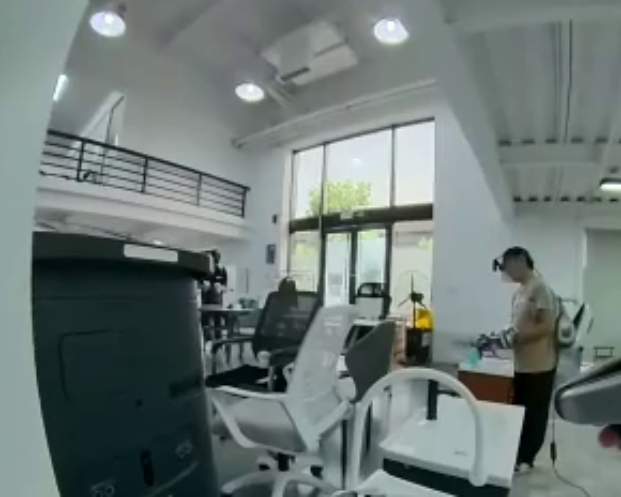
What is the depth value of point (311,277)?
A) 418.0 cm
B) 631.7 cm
B
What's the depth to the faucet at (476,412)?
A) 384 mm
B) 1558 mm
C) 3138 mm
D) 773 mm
A
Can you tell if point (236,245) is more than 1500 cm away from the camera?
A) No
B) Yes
A
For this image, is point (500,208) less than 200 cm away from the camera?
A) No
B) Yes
A
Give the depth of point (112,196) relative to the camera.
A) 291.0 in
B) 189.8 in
B
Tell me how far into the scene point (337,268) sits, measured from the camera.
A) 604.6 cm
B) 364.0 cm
A
